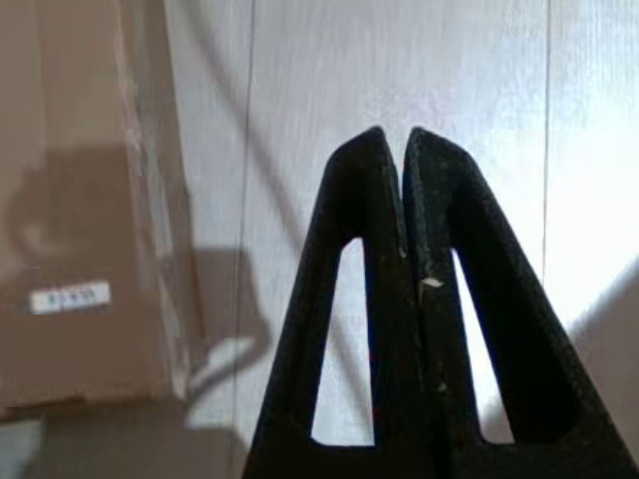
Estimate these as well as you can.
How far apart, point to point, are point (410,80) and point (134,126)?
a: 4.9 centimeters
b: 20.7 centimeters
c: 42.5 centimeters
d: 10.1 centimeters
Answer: b
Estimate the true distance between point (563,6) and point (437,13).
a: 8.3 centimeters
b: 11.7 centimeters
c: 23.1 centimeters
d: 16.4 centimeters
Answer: a
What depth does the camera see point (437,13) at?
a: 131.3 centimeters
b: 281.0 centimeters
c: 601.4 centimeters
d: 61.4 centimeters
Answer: d
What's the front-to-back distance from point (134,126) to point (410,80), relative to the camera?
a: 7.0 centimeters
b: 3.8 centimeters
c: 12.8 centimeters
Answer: c
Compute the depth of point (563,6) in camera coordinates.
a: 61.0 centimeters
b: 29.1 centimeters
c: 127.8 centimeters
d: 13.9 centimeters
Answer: a
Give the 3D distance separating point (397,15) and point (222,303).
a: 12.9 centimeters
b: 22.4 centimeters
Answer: b
